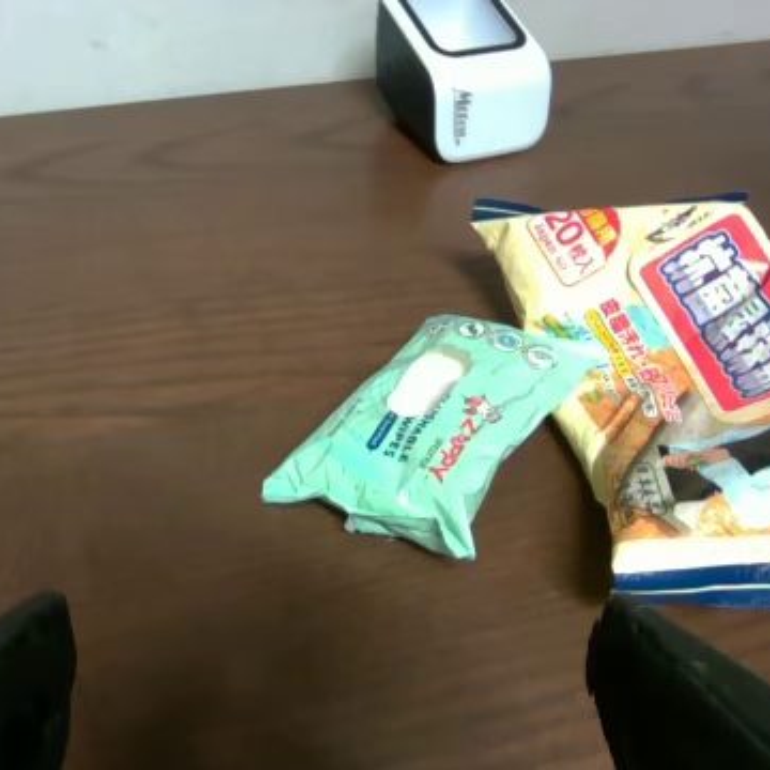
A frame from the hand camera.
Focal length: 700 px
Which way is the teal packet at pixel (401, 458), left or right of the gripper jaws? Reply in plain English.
For alignment with the teal packet at pixel (401, 458), the direction of travel is right.
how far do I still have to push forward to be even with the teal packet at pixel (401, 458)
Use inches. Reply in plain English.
Along where the gripper points, the separation between its tips and the teal packet at pixel (401, 458) is 5 inches.
